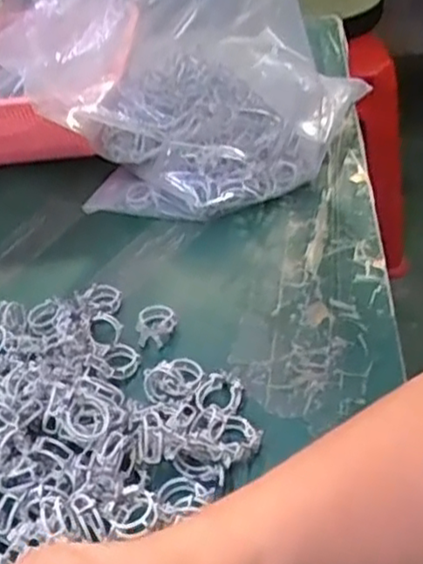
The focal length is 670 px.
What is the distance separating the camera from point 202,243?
517 mm

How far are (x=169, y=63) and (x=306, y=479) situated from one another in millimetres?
359

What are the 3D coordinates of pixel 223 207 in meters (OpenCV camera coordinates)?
(0.009, -0.059, 0.530)

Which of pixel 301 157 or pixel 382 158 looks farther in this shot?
pixel 382 158

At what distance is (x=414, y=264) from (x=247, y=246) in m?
0.975

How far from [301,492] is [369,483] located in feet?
0.095

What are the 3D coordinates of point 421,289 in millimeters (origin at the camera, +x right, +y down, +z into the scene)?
(432, 17, 1419)

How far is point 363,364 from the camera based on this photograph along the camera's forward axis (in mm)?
413

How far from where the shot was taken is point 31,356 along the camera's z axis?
0.414 m

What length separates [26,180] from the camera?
2.066 feet

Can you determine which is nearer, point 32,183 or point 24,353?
point 24,353

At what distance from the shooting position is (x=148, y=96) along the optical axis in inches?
21.77

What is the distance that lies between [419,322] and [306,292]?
1.033 metres

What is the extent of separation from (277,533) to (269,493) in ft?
0.084

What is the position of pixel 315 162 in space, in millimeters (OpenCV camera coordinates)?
(84, -97, 556)

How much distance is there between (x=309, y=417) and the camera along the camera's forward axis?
1.274 feet

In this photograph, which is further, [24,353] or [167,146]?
[167,146]

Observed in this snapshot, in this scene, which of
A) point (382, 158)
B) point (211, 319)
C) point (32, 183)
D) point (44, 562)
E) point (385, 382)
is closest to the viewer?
point (44, 562)

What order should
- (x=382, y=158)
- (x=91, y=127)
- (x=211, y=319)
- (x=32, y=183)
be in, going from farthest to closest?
(x=382, y=158), (x=32, y=183), (x=91, y=127), (x=211, y=319)

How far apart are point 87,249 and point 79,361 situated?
14.5 cm

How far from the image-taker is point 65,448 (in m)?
0.359

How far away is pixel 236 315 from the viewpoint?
0.458m

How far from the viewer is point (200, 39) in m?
0.556
